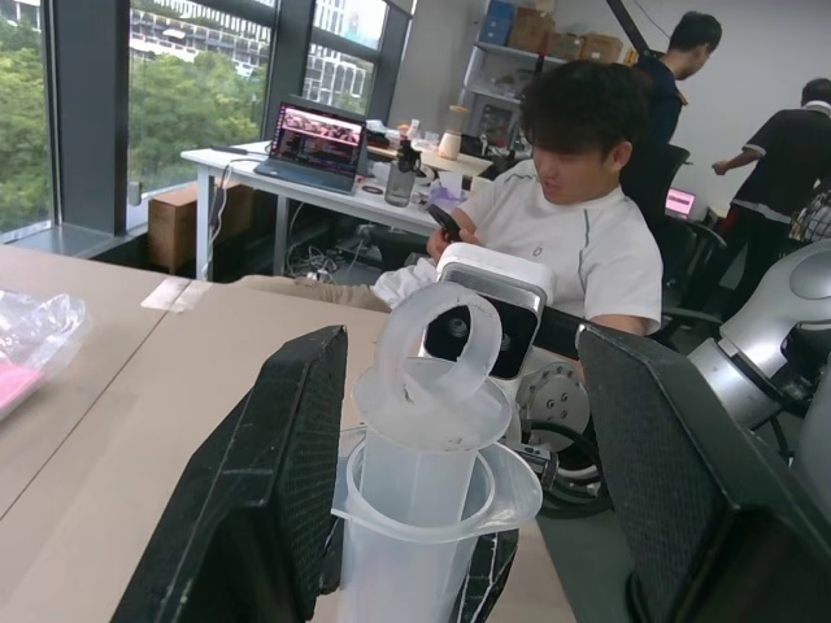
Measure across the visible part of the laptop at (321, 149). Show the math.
True span: about 26.2 cm
Endpoints: (274, 138), (359, 158)
Span in pixels = sqrt((359 - 274)^2 + (158 - 138)^2) = 87 px
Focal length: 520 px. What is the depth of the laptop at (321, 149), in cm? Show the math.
Distance from the camera = focal length * true span / span in pixels = 520 * 26.2 / 87 = 156.6 cm
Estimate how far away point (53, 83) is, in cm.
128.6
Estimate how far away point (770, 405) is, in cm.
31.6
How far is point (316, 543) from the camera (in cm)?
7.4
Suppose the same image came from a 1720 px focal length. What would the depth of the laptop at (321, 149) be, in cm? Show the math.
Distance from the camera = focal length * true span / span in pixels = 1720 * 26.2 / 87 = 518.0 cm
